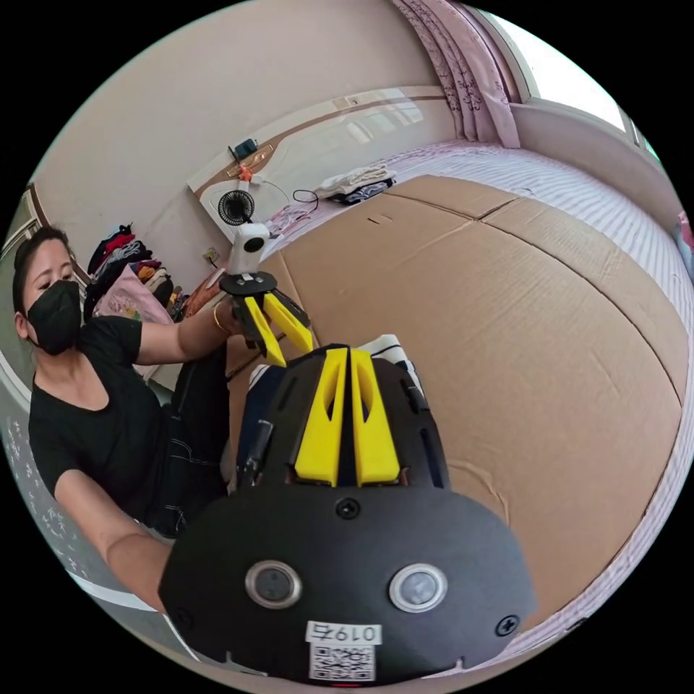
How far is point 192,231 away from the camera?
5.289 feet

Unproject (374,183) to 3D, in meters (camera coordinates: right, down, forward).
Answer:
(0.166, -1.065, 0.994)

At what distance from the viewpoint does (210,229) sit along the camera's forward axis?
1.68m

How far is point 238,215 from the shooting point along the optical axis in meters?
1.23

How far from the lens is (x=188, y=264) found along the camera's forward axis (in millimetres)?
1832

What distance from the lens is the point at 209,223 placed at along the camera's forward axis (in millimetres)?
1628

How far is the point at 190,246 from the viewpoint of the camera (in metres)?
1.71

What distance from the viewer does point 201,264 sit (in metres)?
1.90

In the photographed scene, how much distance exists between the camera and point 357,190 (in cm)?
102.8

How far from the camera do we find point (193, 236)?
165.4 centimetres
